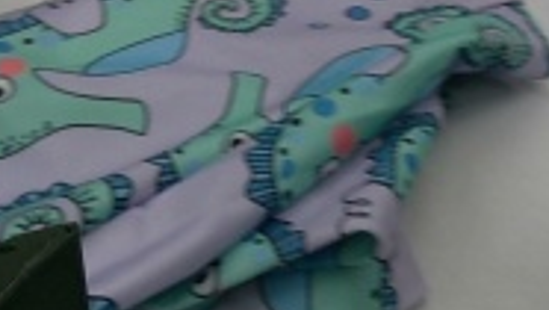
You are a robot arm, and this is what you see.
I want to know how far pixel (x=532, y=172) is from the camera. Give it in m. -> 0.216 m
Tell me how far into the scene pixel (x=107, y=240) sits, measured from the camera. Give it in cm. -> 17.5 cm
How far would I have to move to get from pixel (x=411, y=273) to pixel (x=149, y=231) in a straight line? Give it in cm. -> 7.6 cm
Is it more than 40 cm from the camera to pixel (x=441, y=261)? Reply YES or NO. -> NO
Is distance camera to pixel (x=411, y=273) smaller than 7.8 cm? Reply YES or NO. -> NO
